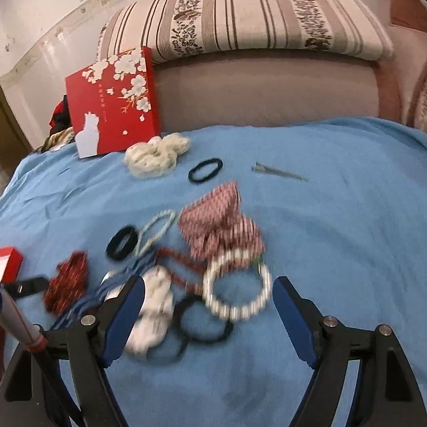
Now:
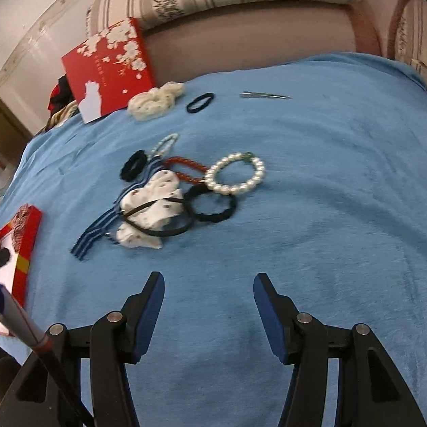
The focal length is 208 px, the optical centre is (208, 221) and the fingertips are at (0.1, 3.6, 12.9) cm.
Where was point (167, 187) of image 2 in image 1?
[157, 295]
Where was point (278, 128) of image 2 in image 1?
[290, 224]
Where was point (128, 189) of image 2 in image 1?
[114, 279]
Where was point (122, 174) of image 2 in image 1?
[108, 251]
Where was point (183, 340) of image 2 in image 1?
out of view
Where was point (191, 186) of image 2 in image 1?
[184, 293]
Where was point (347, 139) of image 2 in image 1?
[363, 249]
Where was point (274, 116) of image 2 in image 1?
[287, 206]
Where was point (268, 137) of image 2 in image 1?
[278, 237]
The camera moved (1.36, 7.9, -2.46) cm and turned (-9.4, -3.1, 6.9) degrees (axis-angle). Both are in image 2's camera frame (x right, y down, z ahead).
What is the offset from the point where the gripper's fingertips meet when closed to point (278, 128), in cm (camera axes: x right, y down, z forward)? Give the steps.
Same point in image 1: (290, 224)
Lens distortion: too large to triangulate
Depth by eye ≈ 24.4 cm
Right of the camera ≈ 9.2 cm
Down from the camera ≈ -12.4 cm
Offset = (right, down, depth) - fingertips = (9.2, -12.4, 24.4) - (0.1, 3.6, 12.9) = (9.1, -16.0, 11.5) cm
Would closing now pinch that exact spot? no
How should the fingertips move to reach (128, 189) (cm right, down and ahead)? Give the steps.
Same point in image 1: (114, 279)
Lens distortion: too large to triangulate
Depth by eye ≈ 24.5 cm
Right of the camera ≈ -10.0 cm
Down from the camera ≈ -4.1 cm
Offset = (right, down, depth) - fingertips = (-10.0, -4.1, 24.5) - (0.1, 3.6, 12.9) = (-10.1, -7.7, 11.6) cm
Would closing now pinch that exact spot? no
